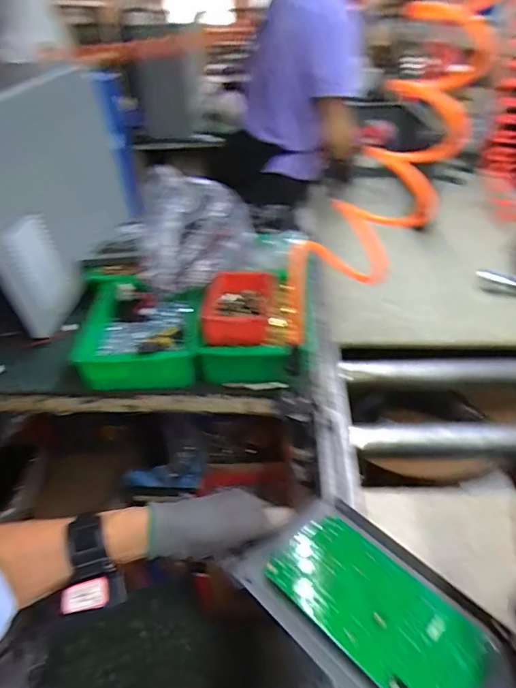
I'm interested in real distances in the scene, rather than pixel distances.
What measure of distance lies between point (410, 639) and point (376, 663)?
0.04 meters

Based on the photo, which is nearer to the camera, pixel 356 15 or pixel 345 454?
pixel 345 454

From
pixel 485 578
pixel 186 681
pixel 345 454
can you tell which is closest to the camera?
pixel 485 578

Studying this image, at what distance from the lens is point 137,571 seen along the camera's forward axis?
114.7 cm

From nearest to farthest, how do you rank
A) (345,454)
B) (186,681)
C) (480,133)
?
(345,454)
(186,681)
(480,133)

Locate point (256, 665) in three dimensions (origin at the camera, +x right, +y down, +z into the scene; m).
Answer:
(-0.004, 0.756, 1.044)

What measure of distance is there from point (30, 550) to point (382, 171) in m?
1.42

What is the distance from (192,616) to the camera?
1.13m

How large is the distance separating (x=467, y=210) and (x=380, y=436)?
0.80 metres

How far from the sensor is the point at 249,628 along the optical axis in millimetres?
1095

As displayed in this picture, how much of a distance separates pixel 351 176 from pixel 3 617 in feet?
4.67

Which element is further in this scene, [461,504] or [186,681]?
[186,681]

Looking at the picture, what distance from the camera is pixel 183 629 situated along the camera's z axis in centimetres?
111.4

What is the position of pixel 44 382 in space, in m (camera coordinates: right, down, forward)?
(-0.389, 0.070, 0.808)

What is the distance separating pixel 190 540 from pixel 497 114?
59.87 inches

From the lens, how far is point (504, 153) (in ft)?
3.96

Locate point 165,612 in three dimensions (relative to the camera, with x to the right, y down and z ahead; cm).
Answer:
(-23.8, 68.7, 113.3)

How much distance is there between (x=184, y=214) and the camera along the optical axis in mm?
768

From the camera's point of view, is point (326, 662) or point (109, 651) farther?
point (109, 651)

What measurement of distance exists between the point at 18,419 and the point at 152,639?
63.8 centimetres

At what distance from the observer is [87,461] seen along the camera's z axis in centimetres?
105.3

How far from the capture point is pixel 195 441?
106.6cm

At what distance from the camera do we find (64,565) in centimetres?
41.4
